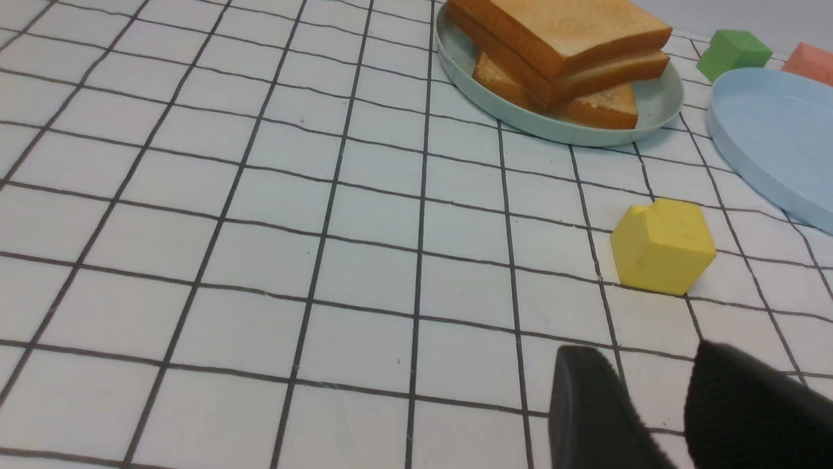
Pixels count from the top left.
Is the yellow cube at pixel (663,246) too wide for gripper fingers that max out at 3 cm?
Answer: Yes.
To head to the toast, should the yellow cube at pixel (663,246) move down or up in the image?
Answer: Up.
